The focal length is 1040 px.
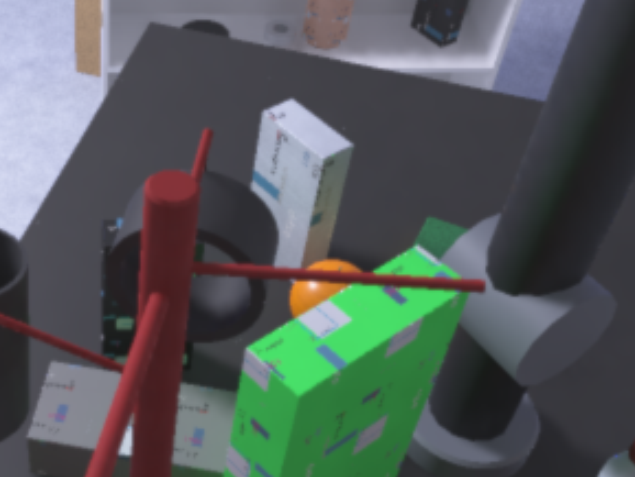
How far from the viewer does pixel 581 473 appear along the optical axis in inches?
40.49

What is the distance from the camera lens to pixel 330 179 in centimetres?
106.5

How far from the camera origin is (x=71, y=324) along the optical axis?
1.060 m

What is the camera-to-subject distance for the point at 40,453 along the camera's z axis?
89.7 cm

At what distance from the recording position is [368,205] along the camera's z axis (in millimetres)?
1267

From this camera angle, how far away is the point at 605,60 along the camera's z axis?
0.728 metres

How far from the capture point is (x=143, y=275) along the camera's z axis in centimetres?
50.5

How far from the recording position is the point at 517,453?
0.989 m

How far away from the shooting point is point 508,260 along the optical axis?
2.804 feet
